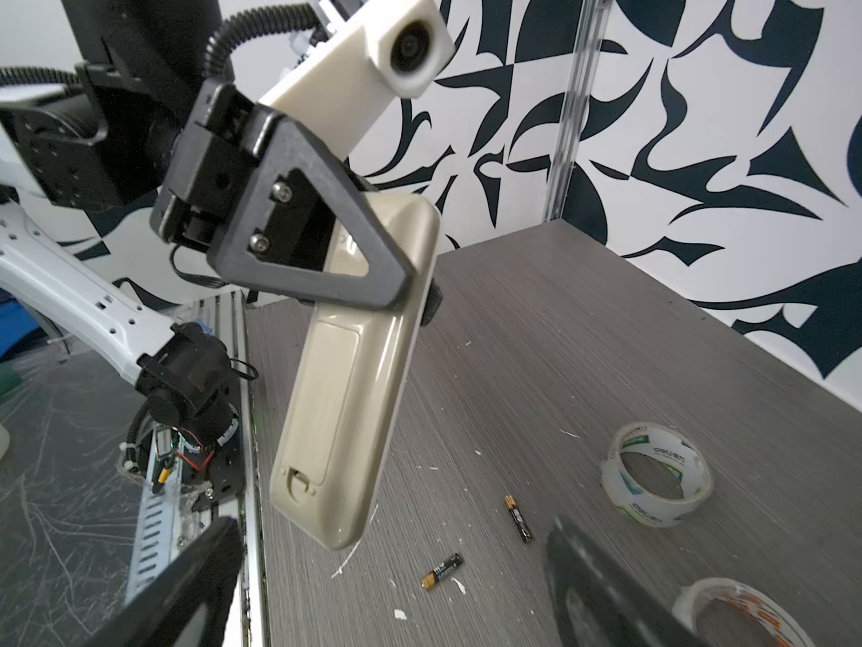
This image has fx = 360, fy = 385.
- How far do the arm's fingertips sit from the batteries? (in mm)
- 313 mm
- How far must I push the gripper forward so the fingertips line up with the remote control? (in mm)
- 50 mm
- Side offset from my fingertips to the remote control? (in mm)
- Left by 16 mm
